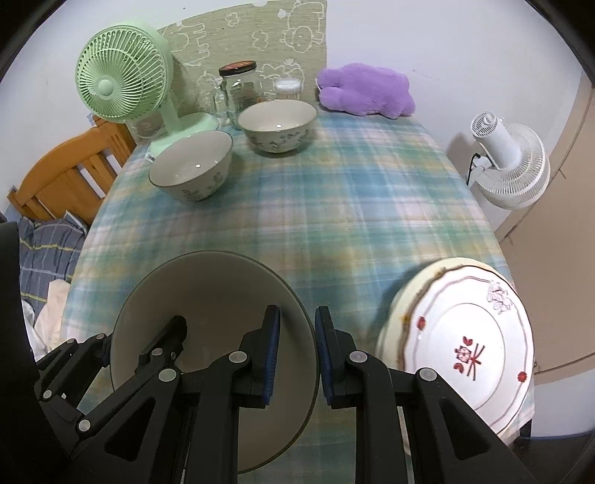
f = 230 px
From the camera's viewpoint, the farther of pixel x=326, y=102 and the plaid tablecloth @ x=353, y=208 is pixel x=326, y=102.
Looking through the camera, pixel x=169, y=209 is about 311 millimeters away.
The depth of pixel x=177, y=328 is 136 millimeters.
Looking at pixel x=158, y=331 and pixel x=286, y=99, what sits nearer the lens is pixel x=158, y=331.
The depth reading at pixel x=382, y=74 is 358 millimeters.
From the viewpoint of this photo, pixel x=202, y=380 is 67 millimeters away.
